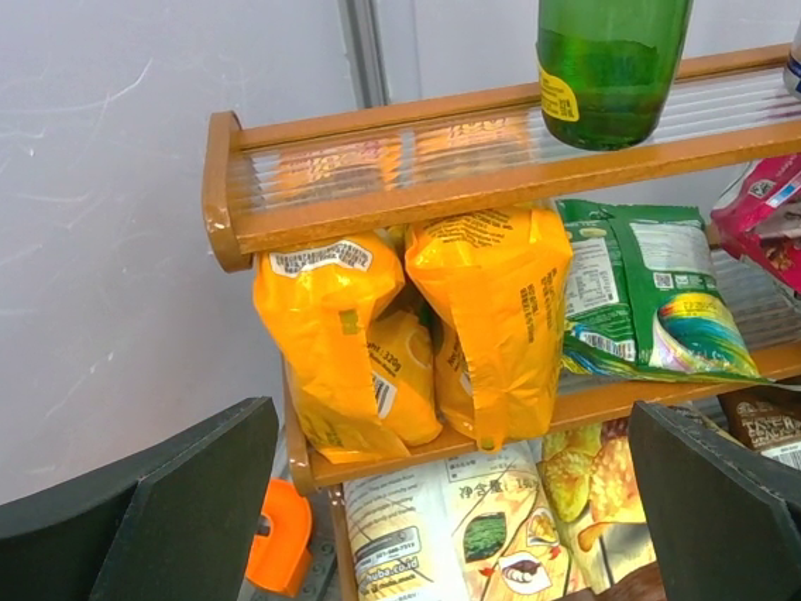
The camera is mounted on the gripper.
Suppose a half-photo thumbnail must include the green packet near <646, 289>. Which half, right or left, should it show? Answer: Right.
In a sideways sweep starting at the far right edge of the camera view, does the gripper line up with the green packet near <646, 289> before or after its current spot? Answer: Before.
